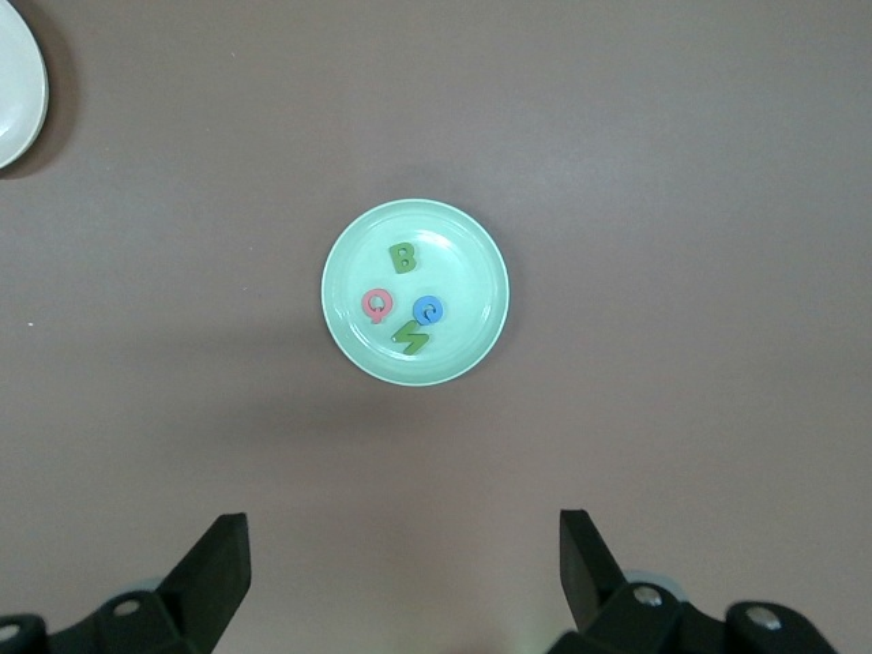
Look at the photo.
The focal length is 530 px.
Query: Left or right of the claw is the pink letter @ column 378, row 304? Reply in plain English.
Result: In this image, the pink letter @ column 378, row 304 sits on the gripper's left.
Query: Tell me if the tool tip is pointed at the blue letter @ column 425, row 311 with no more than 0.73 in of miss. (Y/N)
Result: N
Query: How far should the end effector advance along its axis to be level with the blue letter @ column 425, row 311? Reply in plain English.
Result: To be level with the blue letter @ column 425, row 311, the gripper must still advance 421 mm.
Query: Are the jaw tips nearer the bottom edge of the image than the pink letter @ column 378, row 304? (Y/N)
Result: Y.
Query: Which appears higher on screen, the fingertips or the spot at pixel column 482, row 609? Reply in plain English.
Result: The fingertips are higher in the image.
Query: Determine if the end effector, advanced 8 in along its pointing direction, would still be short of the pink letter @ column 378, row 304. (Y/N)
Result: Y
